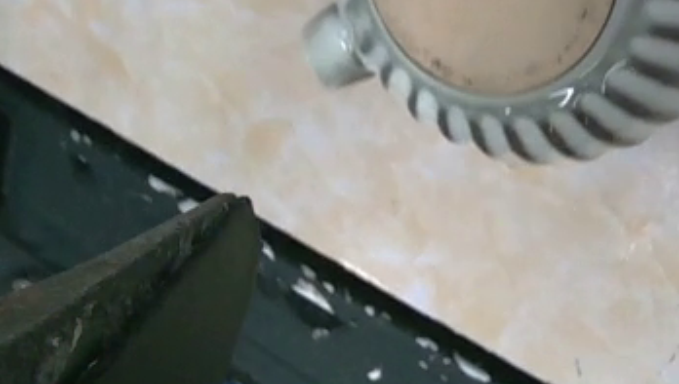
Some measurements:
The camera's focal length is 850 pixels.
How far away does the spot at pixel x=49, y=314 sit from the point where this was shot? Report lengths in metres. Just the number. 0.100
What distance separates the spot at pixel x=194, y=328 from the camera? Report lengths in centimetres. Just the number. 13.0
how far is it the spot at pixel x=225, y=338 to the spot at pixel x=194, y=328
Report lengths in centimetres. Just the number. 1.5
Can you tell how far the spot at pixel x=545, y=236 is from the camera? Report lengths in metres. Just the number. 0.264
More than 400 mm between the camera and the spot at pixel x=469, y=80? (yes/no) no
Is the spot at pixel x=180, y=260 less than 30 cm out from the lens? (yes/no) yes
